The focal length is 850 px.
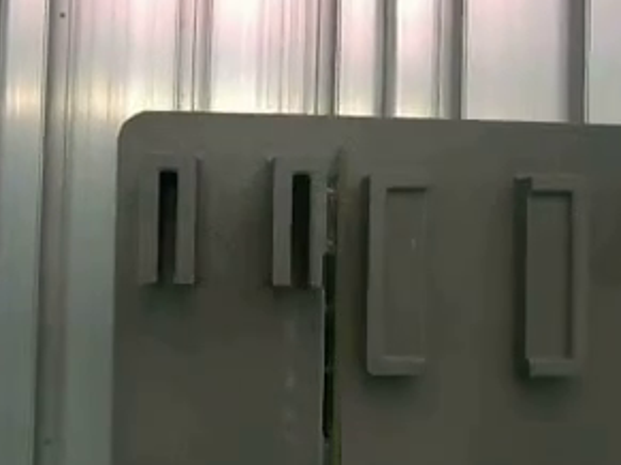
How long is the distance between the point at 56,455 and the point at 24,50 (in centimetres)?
12.2

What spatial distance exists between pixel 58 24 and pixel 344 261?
112mm

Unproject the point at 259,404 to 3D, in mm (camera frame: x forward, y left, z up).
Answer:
(250, 15, -50)

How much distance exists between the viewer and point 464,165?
0.256 metres

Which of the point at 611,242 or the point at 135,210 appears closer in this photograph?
the point at 135,210

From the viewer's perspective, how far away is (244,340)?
0.249m

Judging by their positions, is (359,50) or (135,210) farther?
(359,50)

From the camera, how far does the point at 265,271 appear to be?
0.818 feet

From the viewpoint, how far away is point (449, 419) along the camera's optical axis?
0.840 feet

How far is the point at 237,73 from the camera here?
25.7 cm

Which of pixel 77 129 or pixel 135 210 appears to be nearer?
pixel 135 210

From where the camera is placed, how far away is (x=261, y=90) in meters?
0.258

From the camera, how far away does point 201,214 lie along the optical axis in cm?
24.8

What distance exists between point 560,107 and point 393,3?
62 mm

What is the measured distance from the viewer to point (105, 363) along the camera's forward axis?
0.252m

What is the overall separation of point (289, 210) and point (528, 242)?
72 millimetres

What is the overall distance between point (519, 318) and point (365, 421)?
0.054 m

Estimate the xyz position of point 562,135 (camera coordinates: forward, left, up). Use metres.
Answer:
(0.260, -0.076, 0.030)

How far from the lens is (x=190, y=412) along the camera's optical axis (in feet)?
0.814

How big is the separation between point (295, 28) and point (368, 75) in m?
0.027

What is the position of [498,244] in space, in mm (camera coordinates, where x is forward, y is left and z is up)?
(257, -56, -3)
